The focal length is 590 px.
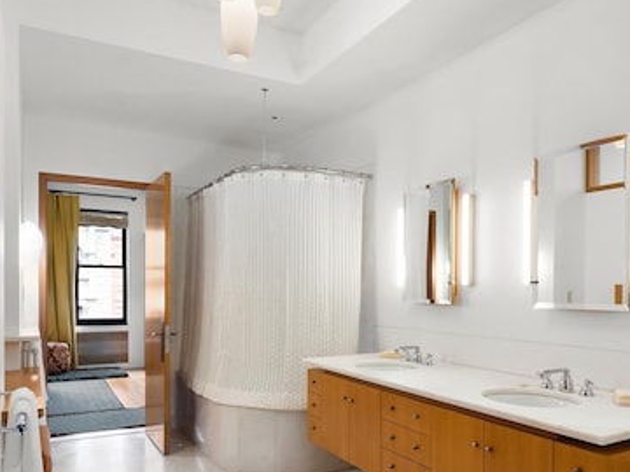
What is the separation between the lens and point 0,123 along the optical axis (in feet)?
8.09

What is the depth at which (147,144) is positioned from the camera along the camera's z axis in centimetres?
545

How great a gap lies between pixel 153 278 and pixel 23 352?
117 centimetres

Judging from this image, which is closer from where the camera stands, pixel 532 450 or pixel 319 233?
pixel 532 450

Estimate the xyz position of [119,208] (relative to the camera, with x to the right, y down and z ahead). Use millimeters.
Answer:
(-2909, -401, 9167)

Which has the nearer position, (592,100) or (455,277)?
(592,100)

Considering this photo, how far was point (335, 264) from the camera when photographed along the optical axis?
13.4 feet

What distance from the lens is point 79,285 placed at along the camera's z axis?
29.6ft

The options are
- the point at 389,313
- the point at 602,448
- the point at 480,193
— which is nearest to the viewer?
the point at 602,448

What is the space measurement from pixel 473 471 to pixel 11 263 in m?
2.70

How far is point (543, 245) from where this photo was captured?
276 centimetres

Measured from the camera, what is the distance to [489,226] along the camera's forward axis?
3.18m

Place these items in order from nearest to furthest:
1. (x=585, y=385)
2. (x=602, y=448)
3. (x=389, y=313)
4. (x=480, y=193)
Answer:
(x=602, y=448) < (x=585, y=385) < (x=480, y=193) < (x=389, y=313)

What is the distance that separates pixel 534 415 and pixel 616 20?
5.67 ft

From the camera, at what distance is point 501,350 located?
9.94ft

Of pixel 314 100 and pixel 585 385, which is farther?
pixel 314 100

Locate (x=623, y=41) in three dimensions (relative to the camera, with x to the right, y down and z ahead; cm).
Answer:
(133, -84, 243)

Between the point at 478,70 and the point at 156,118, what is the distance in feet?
9.19

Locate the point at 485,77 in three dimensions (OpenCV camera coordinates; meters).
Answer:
(0.96, -0.89, 3.22)

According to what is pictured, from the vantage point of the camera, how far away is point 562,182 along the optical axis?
2678 millimetres

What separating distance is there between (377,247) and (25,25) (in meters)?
2.49

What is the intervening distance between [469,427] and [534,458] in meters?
0.37

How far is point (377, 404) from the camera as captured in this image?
3.03 metres
